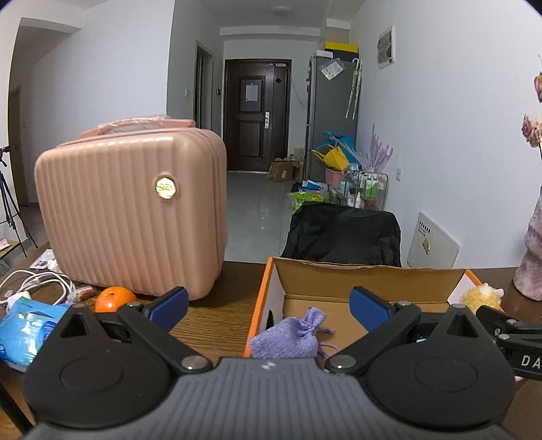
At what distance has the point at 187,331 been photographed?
11.85 inches

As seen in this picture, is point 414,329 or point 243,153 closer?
point 414,329

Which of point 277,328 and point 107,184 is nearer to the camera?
point 277,328

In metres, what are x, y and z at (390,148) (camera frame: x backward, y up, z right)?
(-1.730, 0.605, 0.932)

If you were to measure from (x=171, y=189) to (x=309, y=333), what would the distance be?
223mm

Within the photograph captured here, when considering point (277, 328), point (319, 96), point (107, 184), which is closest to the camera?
point (277, 328)

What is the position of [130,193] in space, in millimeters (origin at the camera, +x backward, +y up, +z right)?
(-272, 40, -169)

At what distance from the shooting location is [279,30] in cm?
332.7

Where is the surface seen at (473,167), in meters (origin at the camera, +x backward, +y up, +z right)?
(-0.811, 0.259, 0.880)

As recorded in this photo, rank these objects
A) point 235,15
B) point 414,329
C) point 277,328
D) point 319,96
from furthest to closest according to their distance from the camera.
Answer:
point 235,15
point 319,96
point 277,328
point 414,329

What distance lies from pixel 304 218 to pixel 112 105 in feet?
8.172

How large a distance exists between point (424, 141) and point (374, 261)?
80.8cm

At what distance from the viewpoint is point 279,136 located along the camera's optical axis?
442.3 centimetres

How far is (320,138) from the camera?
2680 mm

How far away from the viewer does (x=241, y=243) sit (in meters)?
2.256

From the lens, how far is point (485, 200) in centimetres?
73.9

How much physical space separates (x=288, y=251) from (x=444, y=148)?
0.962 metres

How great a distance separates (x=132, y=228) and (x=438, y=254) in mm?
1281

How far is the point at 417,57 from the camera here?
1127mm

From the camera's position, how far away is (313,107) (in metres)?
2.562

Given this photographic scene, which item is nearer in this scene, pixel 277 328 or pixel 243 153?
pixel 277 328

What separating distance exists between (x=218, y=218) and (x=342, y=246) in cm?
87.5

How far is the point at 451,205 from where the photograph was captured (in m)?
0.990
